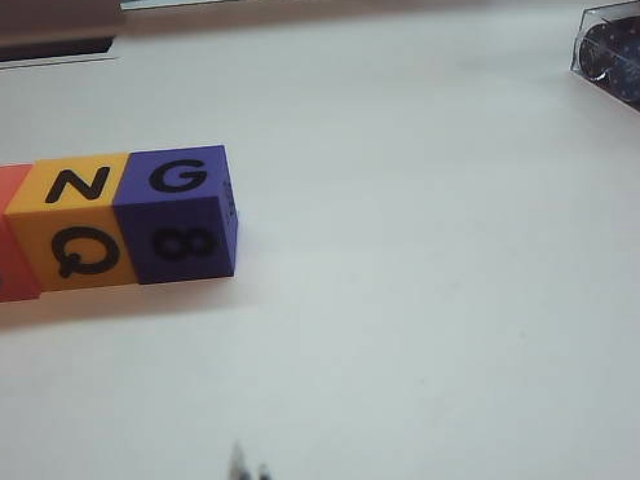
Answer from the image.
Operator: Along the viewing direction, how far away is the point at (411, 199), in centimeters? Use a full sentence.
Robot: The point at (411, 199) has a depth from the camera of 37.1 centimeters.
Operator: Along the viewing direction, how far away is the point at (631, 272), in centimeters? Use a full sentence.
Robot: The point at (631, 272) has a depth from the camera of 30.7 centimeters.
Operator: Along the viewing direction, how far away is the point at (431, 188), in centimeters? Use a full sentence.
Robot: The point at (431, 188) has a depth from the camera of 38.1 centimeters.
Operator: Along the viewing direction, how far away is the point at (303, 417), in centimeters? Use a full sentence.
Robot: The point at (303, 417) has a depth from the camera of 24.7 centimeters.
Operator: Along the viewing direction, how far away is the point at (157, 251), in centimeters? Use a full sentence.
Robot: The point at (157, 251) has a depth from the camera of 31.0 centimeters.
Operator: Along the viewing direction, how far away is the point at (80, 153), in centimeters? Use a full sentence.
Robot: The point at (80, 153) has a depth from the camera of 44.6 centimeters.
